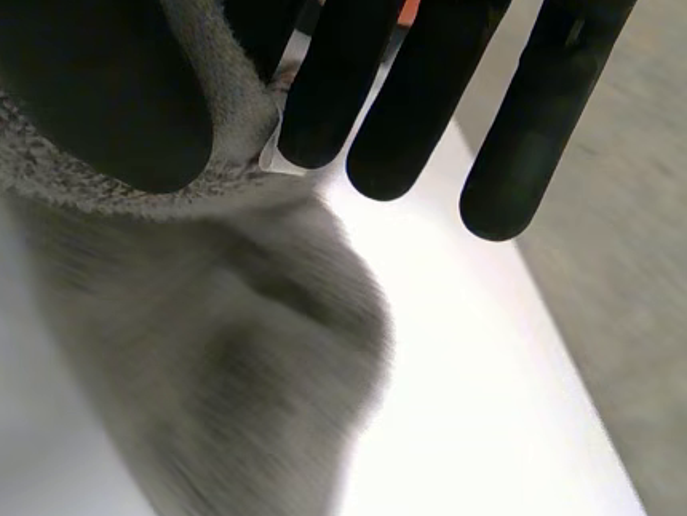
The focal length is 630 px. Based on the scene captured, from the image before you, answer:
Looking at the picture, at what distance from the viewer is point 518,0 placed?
2.288 feet

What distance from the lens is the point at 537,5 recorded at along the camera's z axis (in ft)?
2.232

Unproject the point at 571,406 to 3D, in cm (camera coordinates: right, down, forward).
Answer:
(16.8, 11.0, 48.7)

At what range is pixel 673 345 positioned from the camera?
1.684 feet

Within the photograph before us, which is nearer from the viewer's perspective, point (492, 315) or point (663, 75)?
point (492, 315)

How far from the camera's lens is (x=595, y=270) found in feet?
1.858

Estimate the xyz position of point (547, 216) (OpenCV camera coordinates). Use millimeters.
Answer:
(192, -40, 608)

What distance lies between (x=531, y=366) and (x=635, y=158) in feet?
0.774

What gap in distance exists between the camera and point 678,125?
555mm

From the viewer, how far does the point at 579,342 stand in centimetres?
55.8

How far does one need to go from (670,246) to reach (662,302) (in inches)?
1.86

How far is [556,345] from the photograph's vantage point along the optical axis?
0.544m

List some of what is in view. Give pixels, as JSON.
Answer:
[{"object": "grey towel", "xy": [229, 368]}]

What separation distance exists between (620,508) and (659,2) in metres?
0.451

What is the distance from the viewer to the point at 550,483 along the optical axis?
0.377 meters

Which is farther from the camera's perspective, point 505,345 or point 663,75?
point 663,75

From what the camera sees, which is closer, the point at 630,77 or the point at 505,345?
the point at 505,345

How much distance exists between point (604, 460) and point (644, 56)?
14.34 inches
